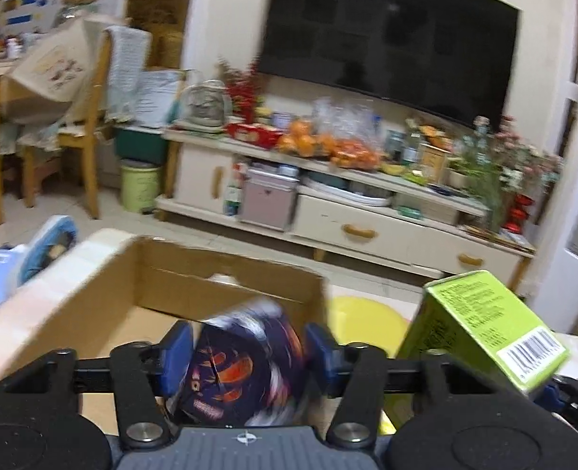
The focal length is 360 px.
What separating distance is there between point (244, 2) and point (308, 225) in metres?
1.220

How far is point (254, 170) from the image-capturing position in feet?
4.805

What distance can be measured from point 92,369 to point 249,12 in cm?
191.2

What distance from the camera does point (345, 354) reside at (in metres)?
0.104

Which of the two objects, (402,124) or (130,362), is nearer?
(130,362)

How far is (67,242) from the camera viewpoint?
471mm

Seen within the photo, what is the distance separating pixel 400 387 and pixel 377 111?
164.6 cm

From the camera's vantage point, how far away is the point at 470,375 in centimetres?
8.4

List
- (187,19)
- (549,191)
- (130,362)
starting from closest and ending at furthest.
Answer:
1. (130,362)
2. (549,191)
3. (187,19)

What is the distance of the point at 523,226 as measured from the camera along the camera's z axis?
137.5cm

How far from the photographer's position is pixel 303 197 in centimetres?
140.7

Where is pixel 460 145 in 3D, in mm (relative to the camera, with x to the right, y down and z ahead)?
(780, -407, 1448)

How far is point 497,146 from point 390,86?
0.532 meters

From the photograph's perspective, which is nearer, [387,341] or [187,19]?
[387,341]

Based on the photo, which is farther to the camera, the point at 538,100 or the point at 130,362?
the point at 538,100

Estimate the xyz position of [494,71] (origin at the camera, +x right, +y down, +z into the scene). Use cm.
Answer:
(89.8, -70.3, 122.4)

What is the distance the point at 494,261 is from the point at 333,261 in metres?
0.702

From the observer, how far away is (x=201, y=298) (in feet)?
1.134

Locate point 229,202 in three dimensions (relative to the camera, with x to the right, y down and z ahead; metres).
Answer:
(-0.267, -0.146, 1.578)

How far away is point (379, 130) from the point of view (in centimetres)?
156.8

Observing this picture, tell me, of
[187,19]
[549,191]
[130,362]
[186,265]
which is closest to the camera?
[130,362]

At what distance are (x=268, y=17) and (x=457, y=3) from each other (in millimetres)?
891

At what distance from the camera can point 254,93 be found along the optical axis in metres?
1.629
